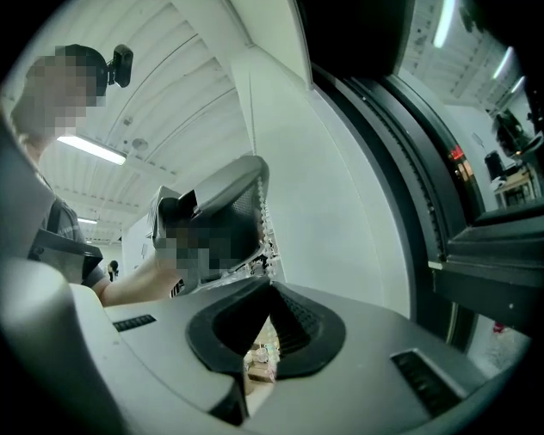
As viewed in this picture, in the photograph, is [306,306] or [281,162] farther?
[281,162]

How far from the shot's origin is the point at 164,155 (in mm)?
1537

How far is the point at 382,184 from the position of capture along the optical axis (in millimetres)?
205

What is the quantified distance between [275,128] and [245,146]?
5.728 feet

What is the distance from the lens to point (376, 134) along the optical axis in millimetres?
198

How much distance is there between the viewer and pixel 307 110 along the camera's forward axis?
287 millimetres

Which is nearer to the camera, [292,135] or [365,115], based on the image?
[365,115]

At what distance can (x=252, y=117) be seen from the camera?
0.344 m

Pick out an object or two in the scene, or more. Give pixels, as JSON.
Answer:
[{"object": "strip light", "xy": [93, 151]}]

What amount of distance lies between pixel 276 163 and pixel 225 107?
63.59 inches

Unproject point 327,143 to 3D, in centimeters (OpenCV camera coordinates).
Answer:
(12.6, -16.7, 25.9)

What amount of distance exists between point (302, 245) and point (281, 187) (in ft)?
0.423

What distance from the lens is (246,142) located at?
1.761m

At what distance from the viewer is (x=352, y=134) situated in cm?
23.5

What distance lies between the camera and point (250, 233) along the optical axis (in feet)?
0.516

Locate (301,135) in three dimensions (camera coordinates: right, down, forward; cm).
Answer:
(7.3, -20.1, 28.2)

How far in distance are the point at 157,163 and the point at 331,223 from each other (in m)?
2.583
